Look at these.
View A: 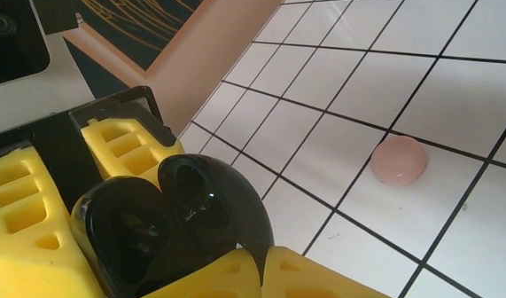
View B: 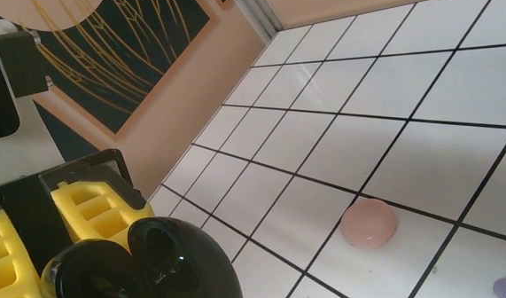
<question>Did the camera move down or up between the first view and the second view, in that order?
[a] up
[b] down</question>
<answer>[a] up</answer>
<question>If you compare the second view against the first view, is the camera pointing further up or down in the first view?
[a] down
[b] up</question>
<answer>[a] down</answer>
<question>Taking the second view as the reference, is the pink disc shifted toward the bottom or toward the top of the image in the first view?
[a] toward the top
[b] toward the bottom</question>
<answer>[a] toward the top</answer>
